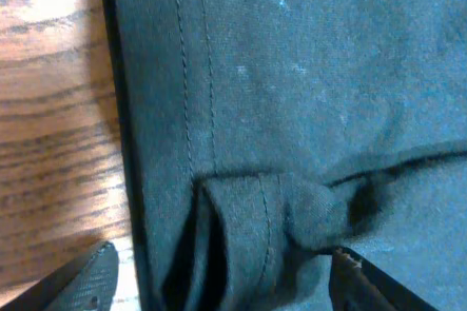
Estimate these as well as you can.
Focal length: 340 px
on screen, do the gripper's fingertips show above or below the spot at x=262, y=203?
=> below
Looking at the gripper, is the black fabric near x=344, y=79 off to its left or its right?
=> right
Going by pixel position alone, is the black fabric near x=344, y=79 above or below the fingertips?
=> above
